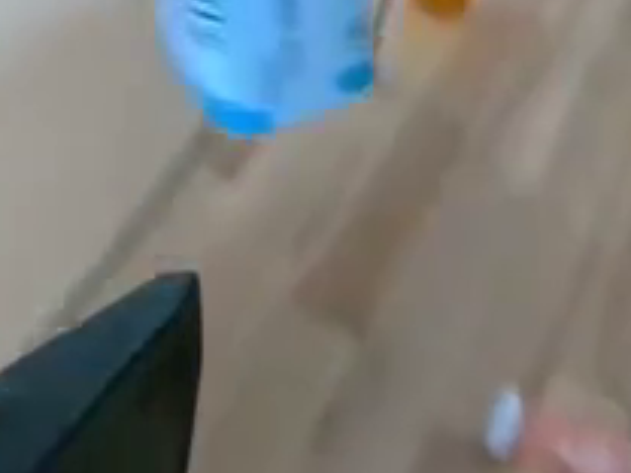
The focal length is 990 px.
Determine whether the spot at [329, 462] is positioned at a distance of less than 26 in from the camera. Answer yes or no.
yes
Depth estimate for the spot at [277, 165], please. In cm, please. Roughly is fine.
51
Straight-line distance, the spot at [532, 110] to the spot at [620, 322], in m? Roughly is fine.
0.14
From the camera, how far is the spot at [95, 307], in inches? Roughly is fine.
12
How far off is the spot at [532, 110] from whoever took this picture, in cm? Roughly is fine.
55
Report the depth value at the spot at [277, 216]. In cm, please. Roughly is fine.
49
